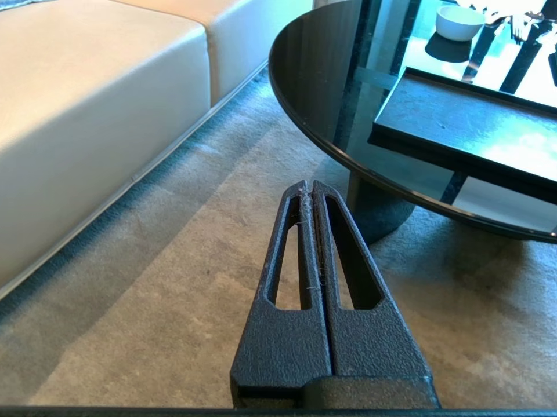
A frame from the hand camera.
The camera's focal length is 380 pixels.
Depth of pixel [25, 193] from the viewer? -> 70.0 cm, roughly.
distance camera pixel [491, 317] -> About 91.9 cm from the camera.
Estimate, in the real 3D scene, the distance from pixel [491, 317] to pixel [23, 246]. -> Looks like 105.2 cm.
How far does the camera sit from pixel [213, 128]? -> It's 141.4 cm away.
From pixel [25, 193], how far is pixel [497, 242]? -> Around 115.7 cm.
